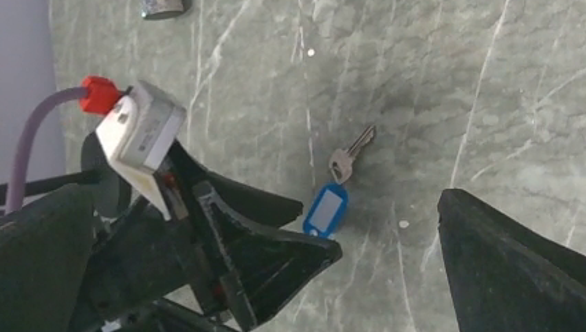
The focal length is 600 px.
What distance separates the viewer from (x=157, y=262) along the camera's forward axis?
0.364 m

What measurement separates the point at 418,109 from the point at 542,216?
99 mm

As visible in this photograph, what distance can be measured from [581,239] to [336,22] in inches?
8.33

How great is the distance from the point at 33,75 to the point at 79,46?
13.8 cm

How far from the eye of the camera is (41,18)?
0.842 m

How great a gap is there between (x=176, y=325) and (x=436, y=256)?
0.355 meters

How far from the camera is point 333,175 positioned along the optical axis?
449 mm

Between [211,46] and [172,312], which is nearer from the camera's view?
[211,46]

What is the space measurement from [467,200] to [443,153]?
0.824 feet

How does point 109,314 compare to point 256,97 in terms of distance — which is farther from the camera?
point 256,97

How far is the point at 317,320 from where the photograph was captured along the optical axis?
495 mm

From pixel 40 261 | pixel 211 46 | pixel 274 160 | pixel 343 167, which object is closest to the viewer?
pixel 40 261

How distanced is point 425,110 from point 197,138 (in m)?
0.269

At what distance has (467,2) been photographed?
344 mm

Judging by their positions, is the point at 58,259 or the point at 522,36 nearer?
the point at 58,259

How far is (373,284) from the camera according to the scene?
0.442 m

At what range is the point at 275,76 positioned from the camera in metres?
0.480

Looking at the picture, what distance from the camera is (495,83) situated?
1.117ft

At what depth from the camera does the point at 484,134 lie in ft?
1.154

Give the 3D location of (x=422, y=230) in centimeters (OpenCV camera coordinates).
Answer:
(8.5, 4.2, 39.8)

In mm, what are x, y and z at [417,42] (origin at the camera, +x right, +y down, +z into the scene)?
(79, -79, 374)

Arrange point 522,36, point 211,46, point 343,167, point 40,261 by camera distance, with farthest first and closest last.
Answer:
point 211,46, point 343,167, point 522,36, point 40,261

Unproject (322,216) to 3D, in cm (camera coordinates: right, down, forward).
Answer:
(2.2, 3.7, 45.1)
